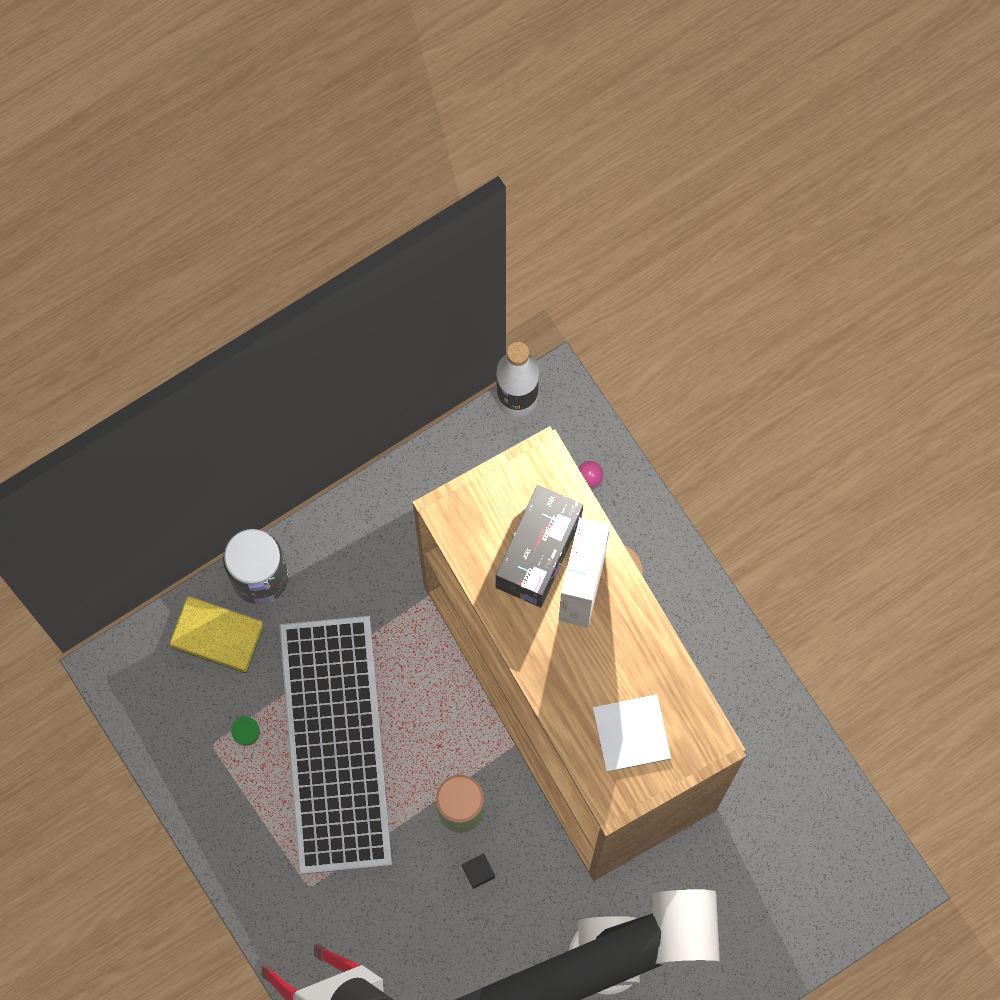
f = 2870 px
I need to know if the box at pixel [583, 572] is closer than 1 meter to the camera. (yes/no)
No.
Depth estimate for the can at pixel [460, 803], please. Give it in m.
Roughly 3.93 meters.
Estimate how far from the lens the sponge at pixel [216, 634] is. Give it in m.
Roughly 4.08 meters.
Which sits further from the lens, the surface at [367, 686] or the surface at [733, 530]?
The surface at [733, 530].
How much greater is the camera distance to the surface at [537, 175] than to the surface at [506, 727] (m)?
Roughly 0.96 meters.
The surface at [319, 492]: less than 7 meters from camera? (yes/no)
Yes.
